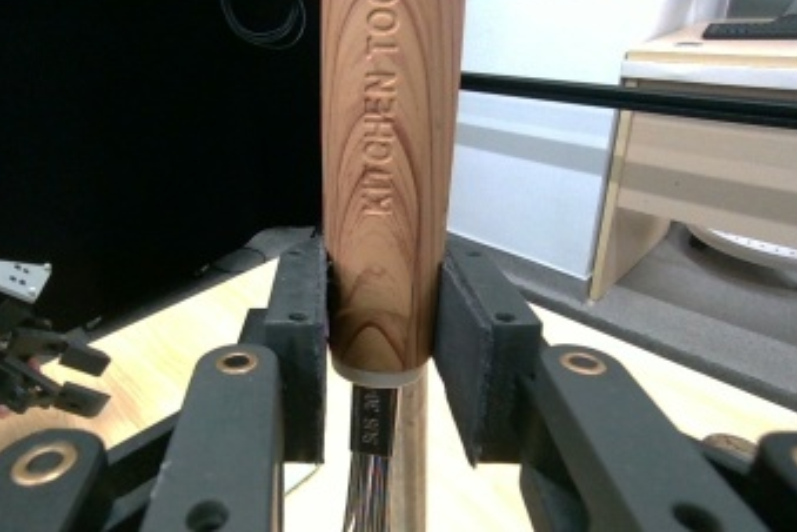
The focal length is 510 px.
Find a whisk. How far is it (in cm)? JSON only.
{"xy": [389, 165], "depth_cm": 8.9}
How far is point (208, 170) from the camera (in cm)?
165.8
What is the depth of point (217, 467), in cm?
5.2
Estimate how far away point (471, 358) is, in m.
0.08
